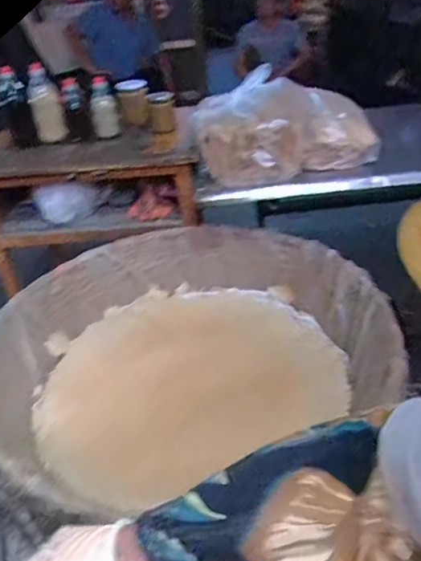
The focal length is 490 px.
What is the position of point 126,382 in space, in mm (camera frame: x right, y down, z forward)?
(-204, 248, 1184)

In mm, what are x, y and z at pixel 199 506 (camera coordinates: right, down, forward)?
(-8, 174, 373)

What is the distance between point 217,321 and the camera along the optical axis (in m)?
1.251

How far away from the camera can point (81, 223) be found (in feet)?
4.260

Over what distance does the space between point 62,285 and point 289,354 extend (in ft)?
1.845

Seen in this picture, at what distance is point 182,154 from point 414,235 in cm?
59.4

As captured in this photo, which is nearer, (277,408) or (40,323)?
(40,323)

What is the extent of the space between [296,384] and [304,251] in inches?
13.11

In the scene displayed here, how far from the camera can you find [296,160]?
1.098 m

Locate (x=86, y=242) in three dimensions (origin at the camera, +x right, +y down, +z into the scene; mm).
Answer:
(-338, -103, 1321)

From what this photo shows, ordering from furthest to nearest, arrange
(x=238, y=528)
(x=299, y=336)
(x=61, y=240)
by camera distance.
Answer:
(x=61, y=240) → (x=299, y=336) → (x=238, y=528)

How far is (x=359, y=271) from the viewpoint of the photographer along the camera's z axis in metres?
0.966

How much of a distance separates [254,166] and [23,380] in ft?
2.146

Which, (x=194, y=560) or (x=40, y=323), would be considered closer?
(x=194, y=560)

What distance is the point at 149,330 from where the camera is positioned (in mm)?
1154

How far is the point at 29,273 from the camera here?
4.507ft

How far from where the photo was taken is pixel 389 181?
1051 millimetres

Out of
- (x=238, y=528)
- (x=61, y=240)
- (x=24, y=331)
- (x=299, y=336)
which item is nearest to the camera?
(x=238, y=528)

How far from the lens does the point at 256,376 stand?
1.235m

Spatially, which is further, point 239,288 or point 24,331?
point 239,288

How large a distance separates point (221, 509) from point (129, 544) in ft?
0.267

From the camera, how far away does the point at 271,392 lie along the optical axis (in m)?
1.229

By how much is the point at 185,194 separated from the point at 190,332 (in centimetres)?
34.7
